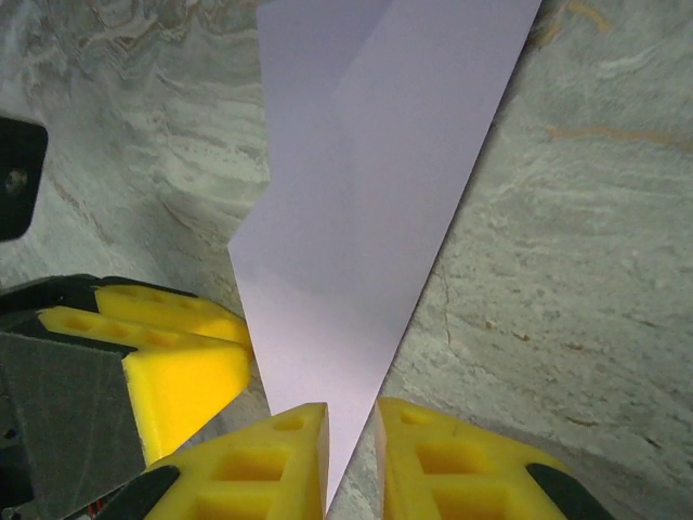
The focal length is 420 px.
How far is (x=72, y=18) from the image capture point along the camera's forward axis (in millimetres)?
224

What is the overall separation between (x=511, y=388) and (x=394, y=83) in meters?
0.078

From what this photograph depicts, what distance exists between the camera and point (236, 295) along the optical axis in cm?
17.0

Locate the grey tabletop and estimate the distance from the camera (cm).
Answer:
(563, 249), 8.5 cm

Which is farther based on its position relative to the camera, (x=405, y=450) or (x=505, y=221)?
(x=505, y=221)

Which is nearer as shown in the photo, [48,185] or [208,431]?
[208,431]

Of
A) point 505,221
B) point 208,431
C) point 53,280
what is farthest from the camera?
point 208,431

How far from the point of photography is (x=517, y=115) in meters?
0.085

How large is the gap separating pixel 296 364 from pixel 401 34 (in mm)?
110

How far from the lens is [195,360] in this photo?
5.07 inches

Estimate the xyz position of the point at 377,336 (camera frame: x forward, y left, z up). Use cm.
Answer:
(12.3, -0.9, -2.2)

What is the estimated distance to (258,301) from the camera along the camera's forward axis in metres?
0.160

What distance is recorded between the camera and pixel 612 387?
0.276 feet

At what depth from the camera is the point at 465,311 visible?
10.3 centimetres

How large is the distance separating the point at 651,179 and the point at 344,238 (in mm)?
75

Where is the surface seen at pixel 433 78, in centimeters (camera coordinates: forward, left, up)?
(9.6, -1.9, 4.1)

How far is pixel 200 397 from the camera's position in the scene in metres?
0.131

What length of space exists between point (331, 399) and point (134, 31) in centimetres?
17.4
